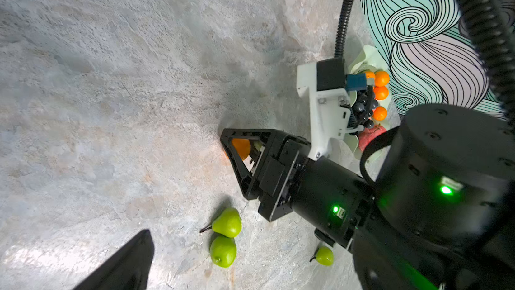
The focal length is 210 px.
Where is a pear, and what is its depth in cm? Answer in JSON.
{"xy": [225, 225], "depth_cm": 24.0}
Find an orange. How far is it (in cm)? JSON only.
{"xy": [381, 92], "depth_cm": 47.4}
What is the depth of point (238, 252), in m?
0.283
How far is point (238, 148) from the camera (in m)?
0.244
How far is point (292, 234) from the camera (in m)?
0.366
